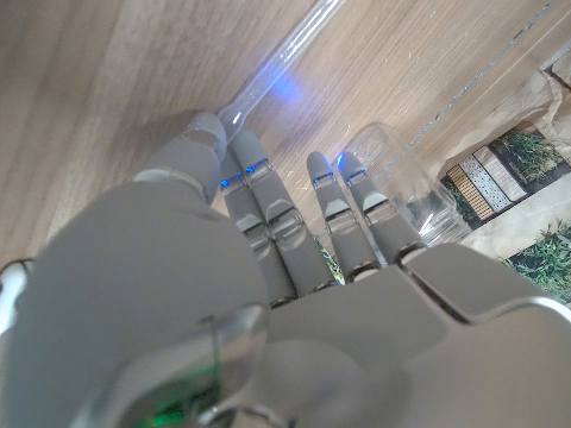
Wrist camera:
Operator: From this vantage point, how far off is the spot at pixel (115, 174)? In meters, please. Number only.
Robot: 0.141
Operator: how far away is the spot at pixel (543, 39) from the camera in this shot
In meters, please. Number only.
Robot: 0.346
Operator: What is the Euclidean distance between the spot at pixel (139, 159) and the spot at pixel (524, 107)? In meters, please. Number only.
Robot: 0.653
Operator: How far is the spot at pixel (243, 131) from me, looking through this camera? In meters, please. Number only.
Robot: 0.150
